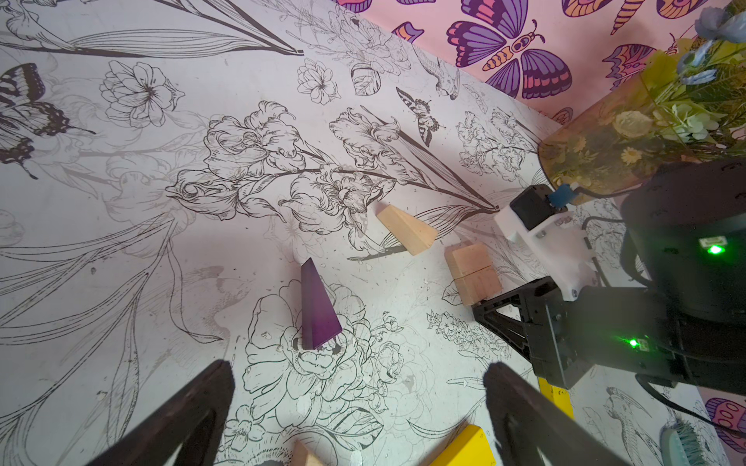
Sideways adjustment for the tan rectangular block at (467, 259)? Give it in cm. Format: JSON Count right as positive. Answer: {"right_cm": 12.6}
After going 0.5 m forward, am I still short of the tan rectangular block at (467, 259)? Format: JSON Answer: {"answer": false}
